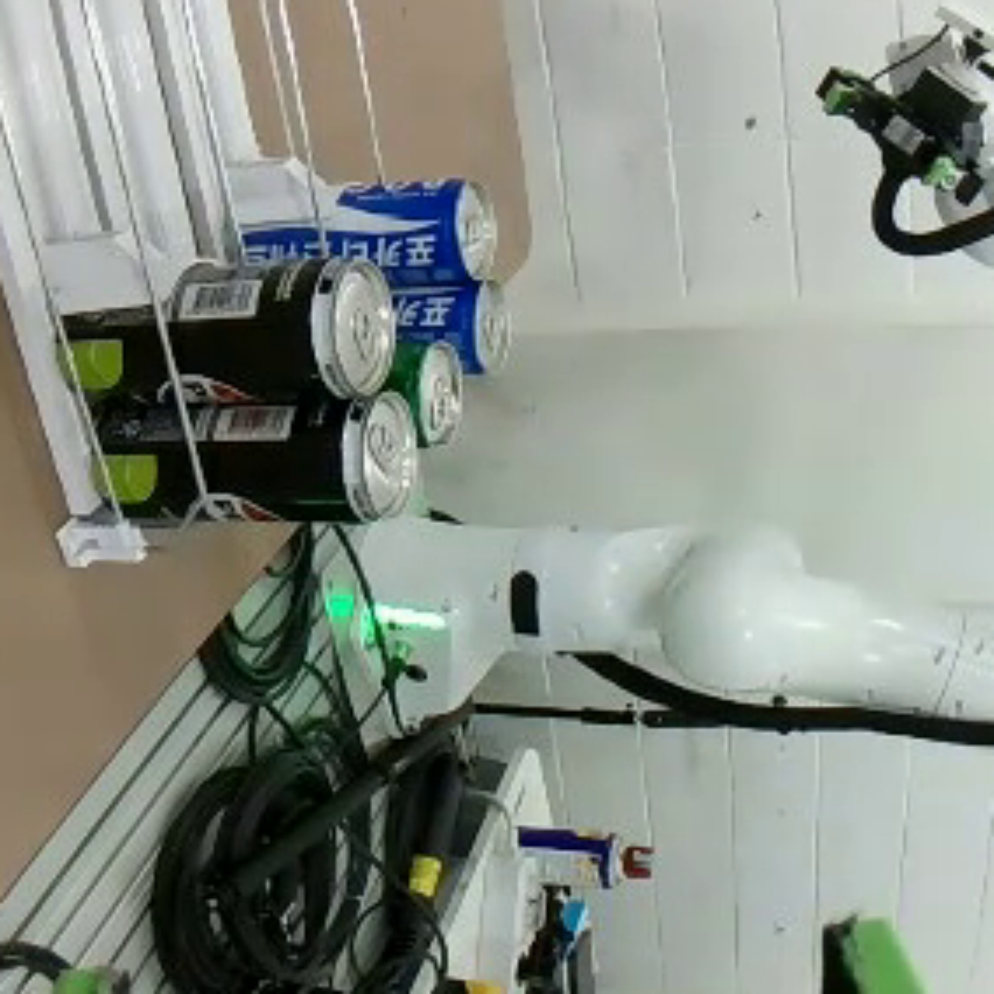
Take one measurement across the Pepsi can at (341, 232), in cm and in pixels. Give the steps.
Actual size ≈ 13.0 cm
Edge pixels: (243, 232), (495, 232)
Size in the image = 495 - 243 = 252 px
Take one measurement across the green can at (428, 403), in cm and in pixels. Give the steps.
Actual size ≈ 4.7 cm
Edge pixels: (423, 346), (432, 447)
Size in the image = sqrt((432 - 423)^2 + (447 - 346)^2) = 101 px
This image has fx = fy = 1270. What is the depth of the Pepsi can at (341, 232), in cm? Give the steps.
Distance = focal length * actual size / size in the image = 1270 * 13.0 / 252 = 65.5 cm
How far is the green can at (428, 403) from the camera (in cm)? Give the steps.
Distance = focal length * actual size / size in the image = 1270 * 4.7 / 101 = 59.1 cm
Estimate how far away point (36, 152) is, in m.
0.488
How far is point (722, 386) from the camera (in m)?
2.138
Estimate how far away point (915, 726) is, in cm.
99.7
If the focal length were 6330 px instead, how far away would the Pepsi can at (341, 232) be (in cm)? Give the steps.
Distance = focal length * actual size / size in the image = 6330 * 13.0 / 252 = 326.5 cm
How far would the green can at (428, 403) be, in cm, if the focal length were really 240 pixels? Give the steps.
Distance = focal length * actual size / size in the image = 240 * 4.7 / 101 = 11.2 cm
